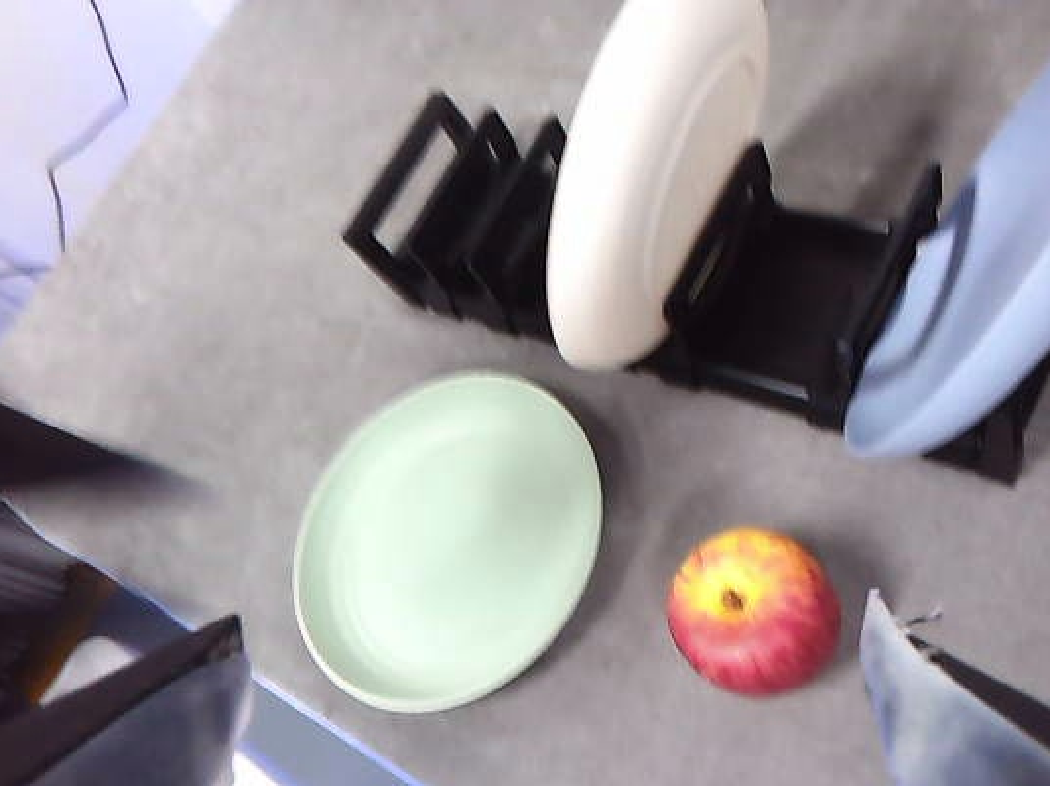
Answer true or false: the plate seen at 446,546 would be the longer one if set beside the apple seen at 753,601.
True
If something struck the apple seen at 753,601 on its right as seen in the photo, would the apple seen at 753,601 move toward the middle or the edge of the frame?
The middle
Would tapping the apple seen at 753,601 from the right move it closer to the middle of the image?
Yes
